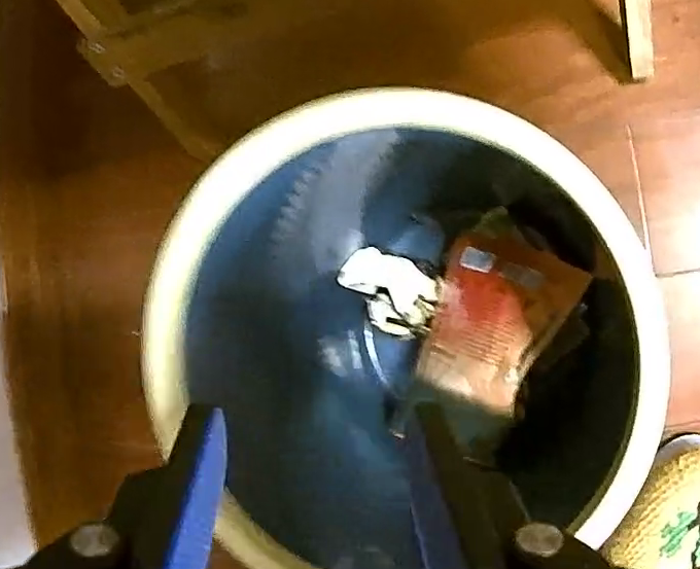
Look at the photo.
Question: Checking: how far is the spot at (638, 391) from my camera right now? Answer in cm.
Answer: Its depth is about 22.7 cm.

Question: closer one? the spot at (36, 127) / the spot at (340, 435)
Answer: I'd say the spot at (340, 435).

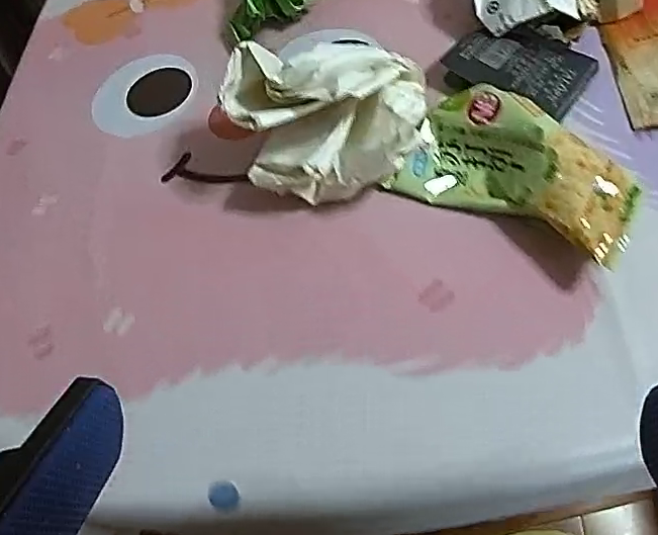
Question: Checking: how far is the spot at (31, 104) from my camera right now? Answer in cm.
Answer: Its depth is about 36.5 cm.

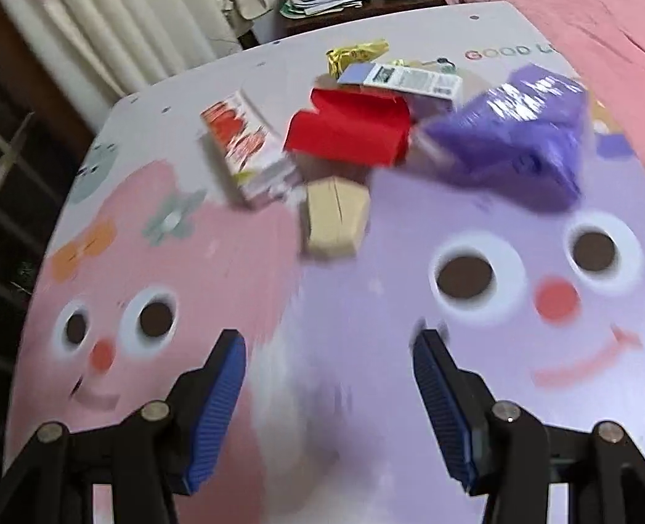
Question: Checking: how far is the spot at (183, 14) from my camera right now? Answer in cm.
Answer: Its depth is about 61.7 cm.

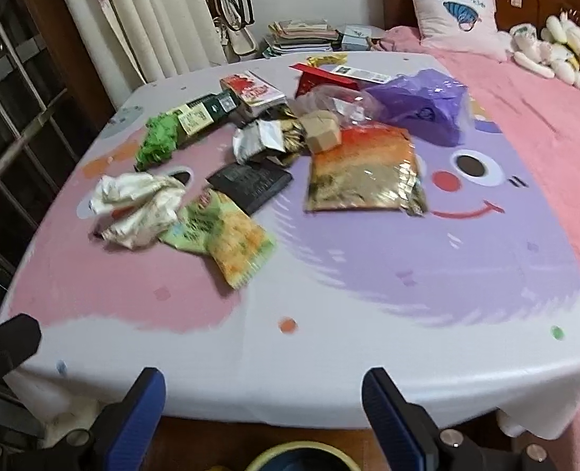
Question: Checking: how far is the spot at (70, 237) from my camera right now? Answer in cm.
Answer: Its depth is about 34.5 cm.

